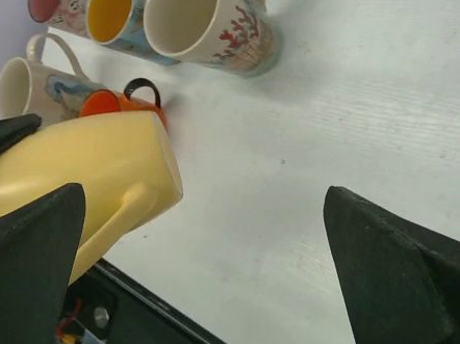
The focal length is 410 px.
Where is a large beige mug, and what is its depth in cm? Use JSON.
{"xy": [243, 36], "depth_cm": 39.0}
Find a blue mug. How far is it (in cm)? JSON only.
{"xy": [116, 7], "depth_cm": 51.4}
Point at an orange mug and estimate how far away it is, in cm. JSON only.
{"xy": [104, 101], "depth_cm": 51.6}
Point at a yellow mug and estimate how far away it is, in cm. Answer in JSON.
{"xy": [118, 154], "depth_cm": 22.6}
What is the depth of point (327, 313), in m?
0.406
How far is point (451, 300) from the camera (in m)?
0.072
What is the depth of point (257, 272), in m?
0.455
